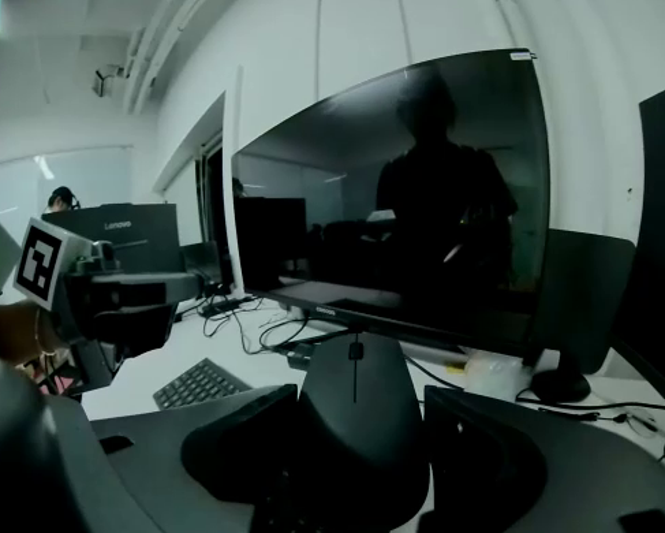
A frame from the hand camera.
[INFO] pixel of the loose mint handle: not visible
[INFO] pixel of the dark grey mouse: (361,412)
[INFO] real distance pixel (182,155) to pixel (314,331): 195 cm
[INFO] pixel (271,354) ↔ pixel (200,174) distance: 176 cm
